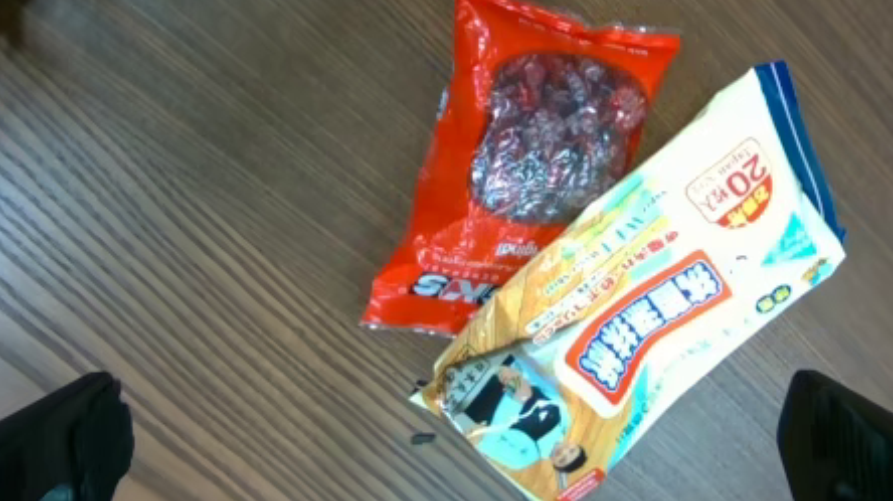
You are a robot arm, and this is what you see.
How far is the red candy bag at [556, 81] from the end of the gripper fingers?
8in.
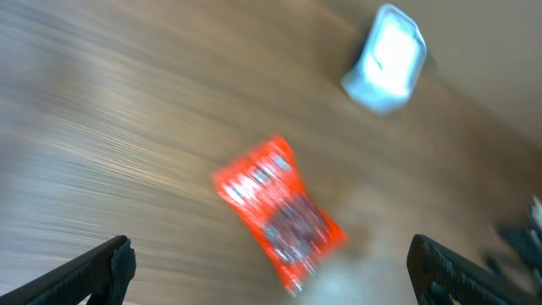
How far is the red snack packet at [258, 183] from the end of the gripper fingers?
10in.
